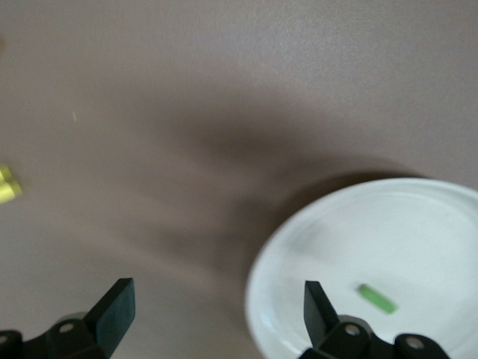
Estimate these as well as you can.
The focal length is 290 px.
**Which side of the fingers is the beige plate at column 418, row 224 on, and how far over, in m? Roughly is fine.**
0.14 m to the right

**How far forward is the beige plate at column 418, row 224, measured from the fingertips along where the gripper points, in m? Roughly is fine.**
0.04 m

